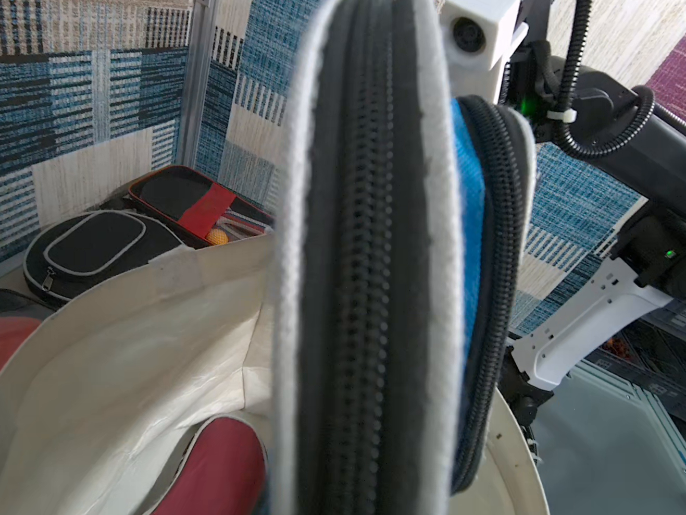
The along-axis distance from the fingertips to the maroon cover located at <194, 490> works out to 12.7 cm.
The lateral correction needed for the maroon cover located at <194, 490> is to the left.
